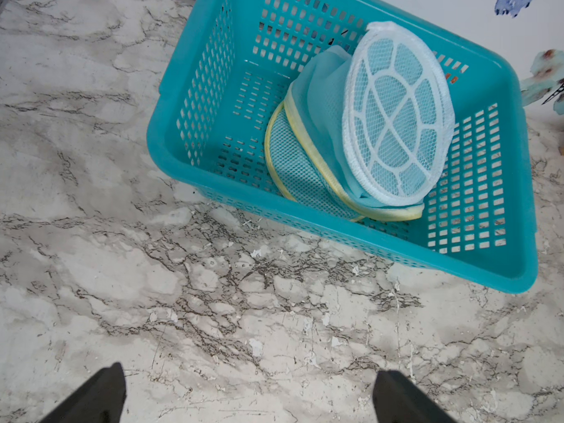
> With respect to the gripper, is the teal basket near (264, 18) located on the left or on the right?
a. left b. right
b. right
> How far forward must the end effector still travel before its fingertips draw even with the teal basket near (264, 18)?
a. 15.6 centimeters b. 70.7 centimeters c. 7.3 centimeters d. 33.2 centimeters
d. 33.2 centimeters
